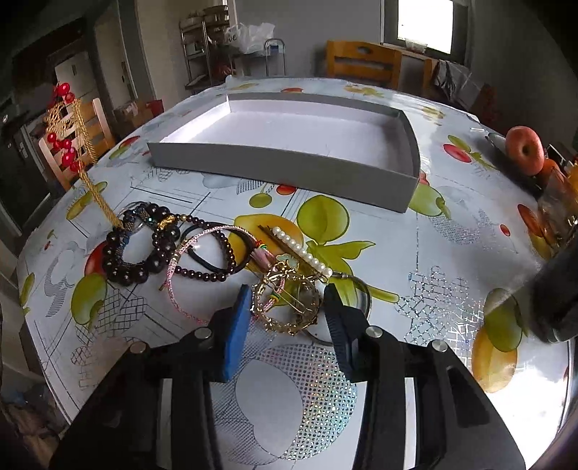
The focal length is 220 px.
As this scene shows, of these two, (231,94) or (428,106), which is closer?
(231,94)

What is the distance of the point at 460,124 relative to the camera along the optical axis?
0.340 m

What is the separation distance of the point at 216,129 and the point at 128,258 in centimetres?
23.7

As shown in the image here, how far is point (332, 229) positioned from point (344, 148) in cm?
12.8

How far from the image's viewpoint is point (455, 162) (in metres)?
0.230

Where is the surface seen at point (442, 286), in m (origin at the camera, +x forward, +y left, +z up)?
(0.126, -0.110, -0.034)

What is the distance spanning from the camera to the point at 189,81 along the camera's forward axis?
1.981 m

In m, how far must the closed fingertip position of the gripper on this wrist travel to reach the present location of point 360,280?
0.047

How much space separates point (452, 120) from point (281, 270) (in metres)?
0.529

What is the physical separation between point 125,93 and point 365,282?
373.0cm

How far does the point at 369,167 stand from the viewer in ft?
0.500

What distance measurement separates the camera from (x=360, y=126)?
28.1 centimetres

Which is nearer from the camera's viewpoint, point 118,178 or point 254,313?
point 254,313

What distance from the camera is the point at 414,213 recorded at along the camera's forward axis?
17.2 centimetres

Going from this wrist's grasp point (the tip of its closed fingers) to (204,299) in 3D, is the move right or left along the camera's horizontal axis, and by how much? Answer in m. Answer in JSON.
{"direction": "left", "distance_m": 0.054}

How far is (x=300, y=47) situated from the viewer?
38.13 inches

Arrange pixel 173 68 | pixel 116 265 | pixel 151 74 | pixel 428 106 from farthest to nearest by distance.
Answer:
pixel 173 68 > pixel 151 74 > pixel 428 106 > pixel 116 265

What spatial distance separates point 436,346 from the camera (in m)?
0.062

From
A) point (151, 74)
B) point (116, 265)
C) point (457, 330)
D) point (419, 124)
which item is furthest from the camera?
point (151, 74)

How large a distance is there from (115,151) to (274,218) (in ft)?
1.344

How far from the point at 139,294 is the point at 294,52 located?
1459 mm

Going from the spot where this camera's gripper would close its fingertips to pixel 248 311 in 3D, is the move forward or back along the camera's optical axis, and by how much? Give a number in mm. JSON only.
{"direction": "back", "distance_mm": 18}

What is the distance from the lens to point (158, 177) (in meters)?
0.234

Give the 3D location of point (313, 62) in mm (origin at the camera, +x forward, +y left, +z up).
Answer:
(1032, -168, 1058)

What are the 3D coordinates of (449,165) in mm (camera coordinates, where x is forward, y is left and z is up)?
(225, -216, 96)

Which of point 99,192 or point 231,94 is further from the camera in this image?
point 231,94

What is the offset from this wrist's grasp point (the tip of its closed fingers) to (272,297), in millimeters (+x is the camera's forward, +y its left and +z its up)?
(1, 9, 1)
